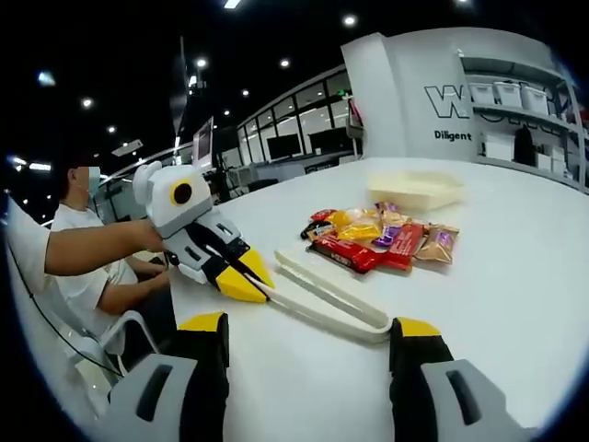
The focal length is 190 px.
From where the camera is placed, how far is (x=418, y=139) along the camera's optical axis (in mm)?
2112

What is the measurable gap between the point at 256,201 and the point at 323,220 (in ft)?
1.037

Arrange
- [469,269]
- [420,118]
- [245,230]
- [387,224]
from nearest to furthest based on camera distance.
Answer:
[469,269]
[387,224]
[245,230]
[420,118]

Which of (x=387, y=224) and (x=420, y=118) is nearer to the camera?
(x=387, y=224)

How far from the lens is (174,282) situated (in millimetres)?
222

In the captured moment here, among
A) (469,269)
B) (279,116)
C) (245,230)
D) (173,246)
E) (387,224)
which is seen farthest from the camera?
(279,116)

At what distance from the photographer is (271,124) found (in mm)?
4683

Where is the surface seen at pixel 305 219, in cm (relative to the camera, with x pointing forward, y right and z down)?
(34.4, 0.0, -1.9)

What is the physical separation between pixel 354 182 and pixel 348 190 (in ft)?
0.280

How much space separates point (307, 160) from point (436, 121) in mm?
1840

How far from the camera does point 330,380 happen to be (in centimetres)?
9.0

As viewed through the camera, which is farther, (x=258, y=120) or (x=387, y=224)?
(x=258, y=120)

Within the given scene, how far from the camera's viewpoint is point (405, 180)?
424 mm

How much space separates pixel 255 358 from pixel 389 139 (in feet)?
9.066

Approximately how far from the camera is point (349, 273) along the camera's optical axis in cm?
18.5

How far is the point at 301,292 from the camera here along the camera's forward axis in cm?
17.2

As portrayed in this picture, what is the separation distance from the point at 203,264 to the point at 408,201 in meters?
0.295

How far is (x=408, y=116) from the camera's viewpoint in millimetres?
2055

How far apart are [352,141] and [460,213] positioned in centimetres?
264.6

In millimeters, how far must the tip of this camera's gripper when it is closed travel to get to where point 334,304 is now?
27

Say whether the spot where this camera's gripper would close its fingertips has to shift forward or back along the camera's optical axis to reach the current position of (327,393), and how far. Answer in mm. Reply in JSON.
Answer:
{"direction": "back", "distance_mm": 45}

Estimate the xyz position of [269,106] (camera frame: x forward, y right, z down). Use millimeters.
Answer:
(4338, -960, -3307)

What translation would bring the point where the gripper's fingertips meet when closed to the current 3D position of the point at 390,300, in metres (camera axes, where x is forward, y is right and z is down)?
(0.012, 0.058, 0.002)

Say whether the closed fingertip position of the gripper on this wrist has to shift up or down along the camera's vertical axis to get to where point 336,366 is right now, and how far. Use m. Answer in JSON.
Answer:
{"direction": "down", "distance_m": 0.030}

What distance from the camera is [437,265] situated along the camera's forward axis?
0.522 ft

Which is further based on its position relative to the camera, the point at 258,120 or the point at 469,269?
the point at 258,120

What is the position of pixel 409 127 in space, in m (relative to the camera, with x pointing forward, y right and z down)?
(2.118, 1.426, -1.418)
